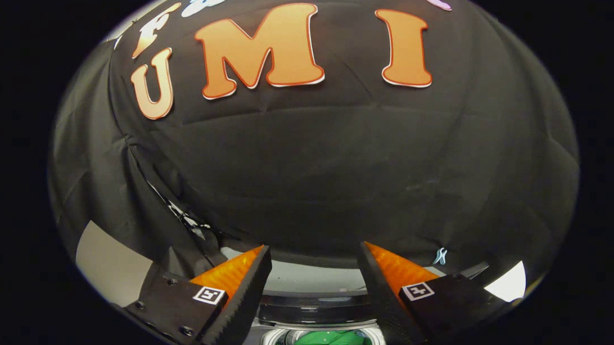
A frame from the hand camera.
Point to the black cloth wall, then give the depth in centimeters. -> (314,180), 61.9 centimeters
